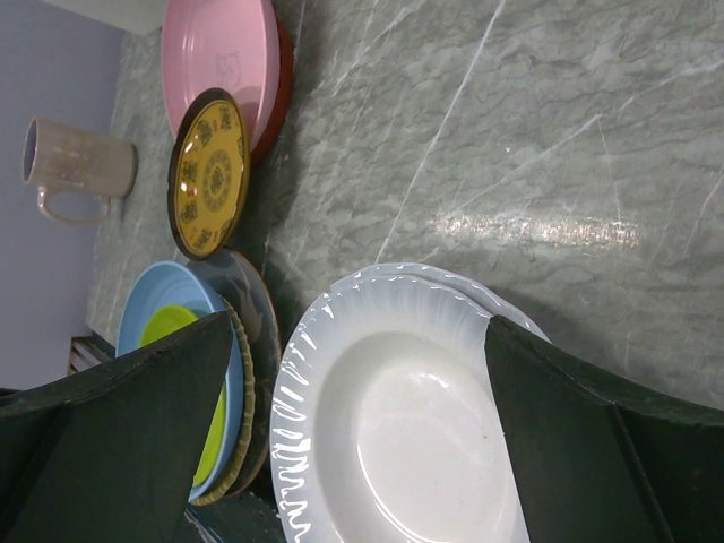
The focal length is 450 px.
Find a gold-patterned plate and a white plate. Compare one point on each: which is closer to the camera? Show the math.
Gold-patterned plate: at (209, 157), depth ≈ 41.0 cm
White plate: at (390, 453), depth ≈ 25.5 cm
Depths: 25.5 < 41.0
Answer: white plate
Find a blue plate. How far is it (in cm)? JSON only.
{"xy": [166, 283], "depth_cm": 40.3}
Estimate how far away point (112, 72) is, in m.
0.745
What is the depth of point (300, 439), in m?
0.270
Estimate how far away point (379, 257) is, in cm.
29.5
